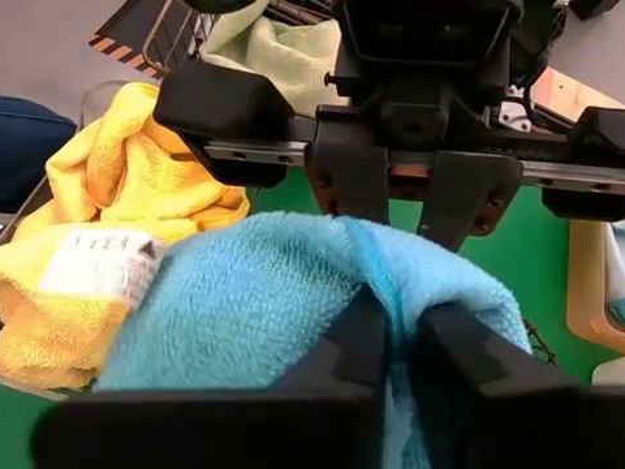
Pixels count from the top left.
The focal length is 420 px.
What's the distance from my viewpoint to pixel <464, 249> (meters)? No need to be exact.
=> 0.51
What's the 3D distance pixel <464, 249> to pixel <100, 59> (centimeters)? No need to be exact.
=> 144
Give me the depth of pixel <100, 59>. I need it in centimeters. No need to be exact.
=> 147
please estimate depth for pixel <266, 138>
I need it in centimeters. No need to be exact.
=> 16
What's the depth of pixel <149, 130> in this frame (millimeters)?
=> 356
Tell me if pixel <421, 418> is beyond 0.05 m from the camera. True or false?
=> true
